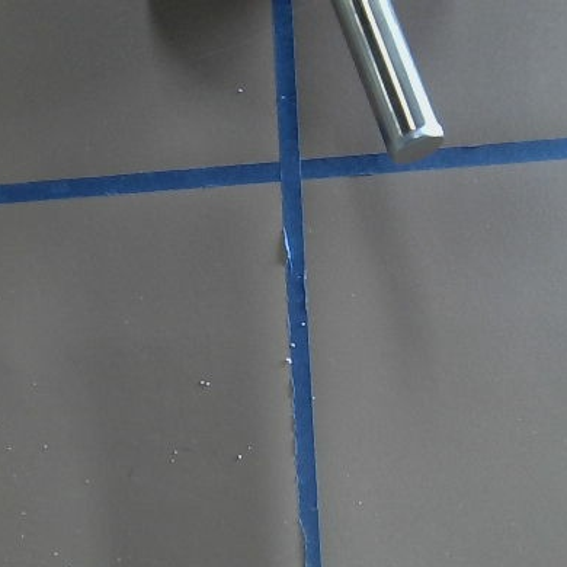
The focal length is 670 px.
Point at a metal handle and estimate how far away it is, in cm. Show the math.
Pixel: (387, 80)
Endpoints: (363, 84), (415, 65)
Size in pixels = √((415 - 363)² + (84 - 65)²) = 55 px
Actual size ≈ 1.8 cm
Distance from the camera = focal length × actual size / size in pixels = 670 × 1.8 / 55 = 21.9 cm
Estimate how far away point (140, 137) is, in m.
0.341
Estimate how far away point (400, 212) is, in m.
0.330
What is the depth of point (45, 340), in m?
0.351
